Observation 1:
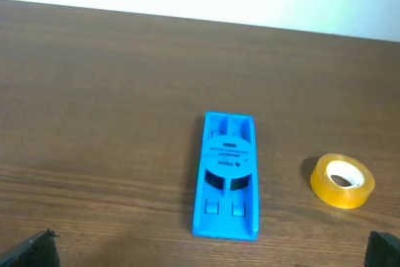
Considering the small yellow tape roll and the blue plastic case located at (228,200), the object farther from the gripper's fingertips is the small yellow tape roll.
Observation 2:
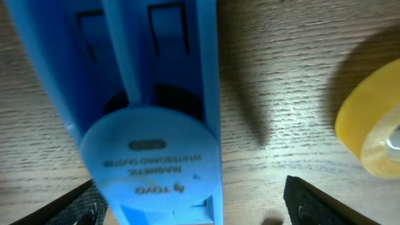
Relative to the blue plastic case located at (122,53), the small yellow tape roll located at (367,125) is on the right in the image.
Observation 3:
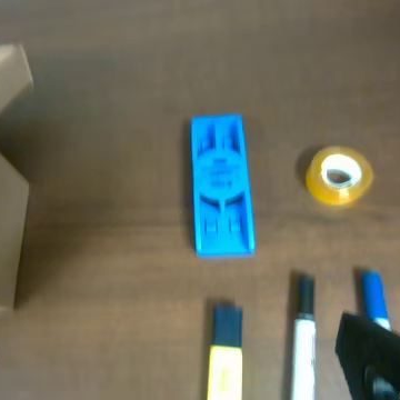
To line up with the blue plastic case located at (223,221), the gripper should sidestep right.
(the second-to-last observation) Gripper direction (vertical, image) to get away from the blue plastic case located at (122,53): down.
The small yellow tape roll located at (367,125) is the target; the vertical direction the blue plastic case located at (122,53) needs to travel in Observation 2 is down.
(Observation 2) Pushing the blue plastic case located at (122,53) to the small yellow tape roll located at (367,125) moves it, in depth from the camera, farther
